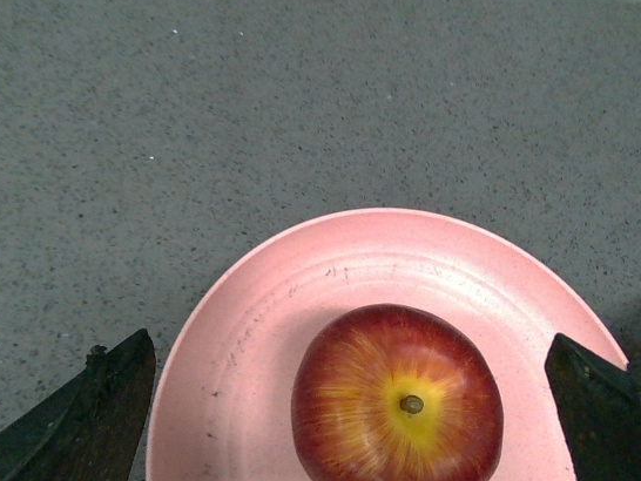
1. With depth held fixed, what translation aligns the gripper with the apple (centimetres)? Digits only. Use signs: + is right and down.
[2.1, 5.3]
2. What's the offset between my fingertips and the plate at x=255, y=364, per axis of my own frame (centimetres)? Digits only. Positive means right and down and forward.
[-3.2, 8.4, 8.9]
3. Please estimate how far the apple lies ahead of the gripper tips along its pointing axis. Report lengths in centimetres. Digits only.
3.0
